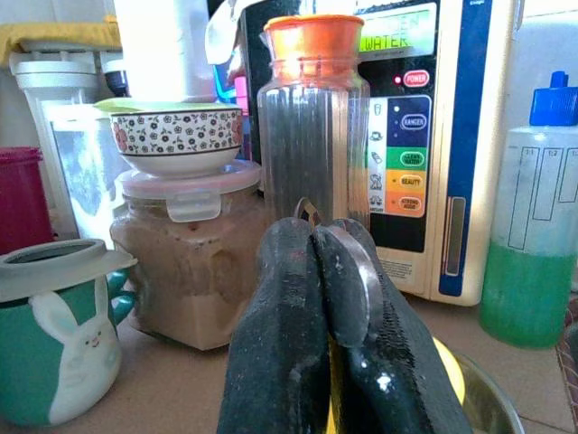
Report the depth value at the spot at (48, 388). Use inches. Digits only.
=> 8.6
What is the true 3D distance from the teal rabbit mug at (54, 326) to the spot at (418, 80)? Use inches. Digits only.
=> 11.8
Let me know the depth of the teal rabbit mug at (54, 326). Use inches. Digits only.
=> 8.4
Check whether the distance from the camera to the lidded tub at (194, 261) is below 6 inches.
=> no
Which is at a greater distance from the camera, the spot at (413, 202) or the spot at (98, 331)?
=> spot at (413, 202)
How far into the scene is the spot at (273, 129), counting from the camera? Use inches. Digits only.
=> 10.7
